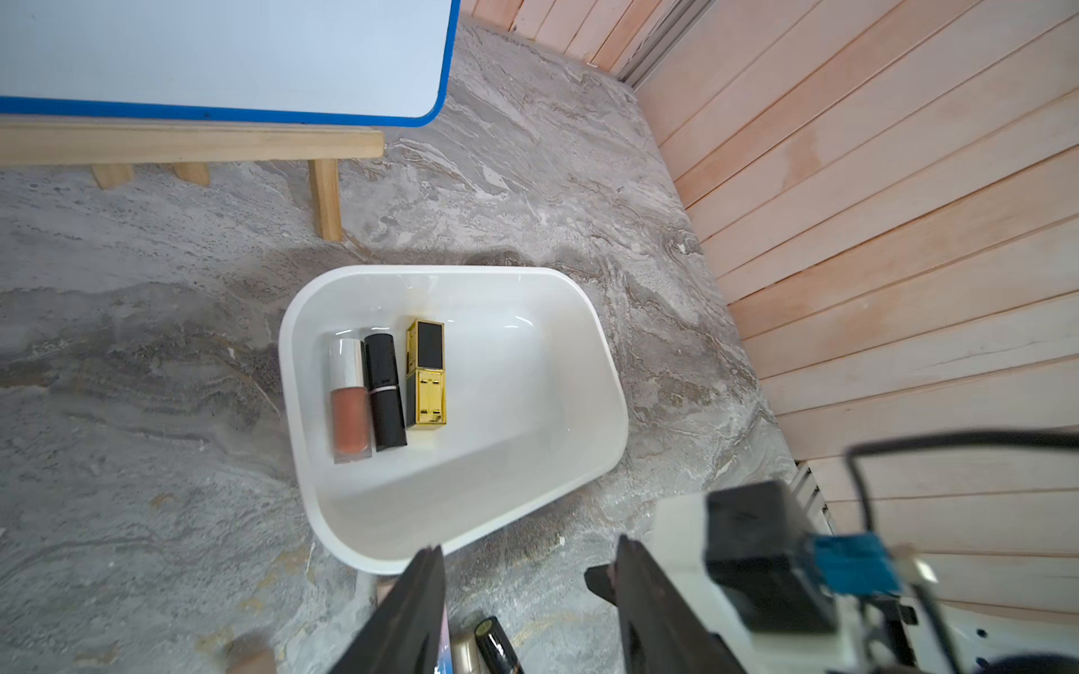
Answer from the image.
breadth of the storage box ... 16.2 centimeters
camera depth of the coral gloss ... 23.7 centimeters
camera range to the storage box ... 32.5 centimeters
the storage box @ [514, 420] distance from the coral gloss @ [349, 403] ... 13.6 centimeters
